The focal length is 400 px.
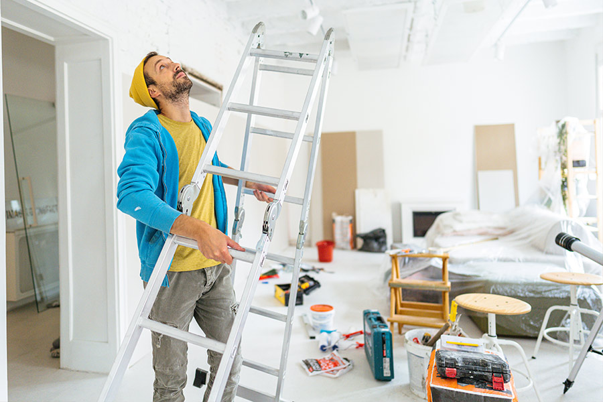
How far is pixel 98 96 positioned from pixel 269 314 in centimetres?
185

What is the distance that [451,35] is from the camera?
5.05 metres

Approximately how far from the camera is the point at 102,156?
8.63 ft

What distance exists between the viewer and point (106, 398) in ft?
3.84

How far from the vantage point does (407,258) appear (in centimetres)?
366

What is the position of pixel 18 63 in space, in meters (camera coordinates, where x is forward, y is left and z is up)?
(4.07, 2.85, 1.38)

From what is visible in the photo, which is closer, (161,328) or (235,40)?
(161,328)

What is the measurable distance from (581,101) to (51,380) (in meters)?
7.22

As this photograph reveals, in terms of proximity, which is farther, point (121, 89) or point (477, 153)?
point (477, 153)

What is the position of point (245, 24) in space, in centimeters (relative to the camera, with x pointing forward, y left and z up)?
(521, 72, 227)

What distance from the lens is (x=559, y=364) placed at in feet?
8.62

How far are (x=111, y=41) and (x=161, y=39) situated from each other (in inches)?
29.3

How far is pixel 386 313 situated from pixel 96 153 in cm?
267

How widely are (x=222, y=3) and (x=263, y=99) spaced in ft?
4.90

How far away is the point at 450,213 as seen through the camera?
17.3 feet

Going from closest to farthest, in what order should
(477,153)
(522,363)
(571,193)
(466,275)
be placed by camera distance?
(522,363) → (466,275) → (571,193) → (477,153)

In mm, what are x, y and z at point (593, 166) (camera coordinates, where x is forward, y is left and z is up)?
(5230, -3781, 446)

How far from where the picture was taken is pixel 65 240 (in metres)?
2.69

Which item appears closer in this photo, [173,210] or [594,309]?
[173,210]

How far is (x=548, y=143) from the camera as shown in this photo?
202 inches

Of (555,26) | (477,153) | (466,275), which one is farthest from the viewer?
(477,153)

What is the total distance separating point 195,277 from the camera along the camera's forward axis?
60.1 inches

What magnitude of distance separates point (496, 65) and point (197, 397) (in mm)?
6744
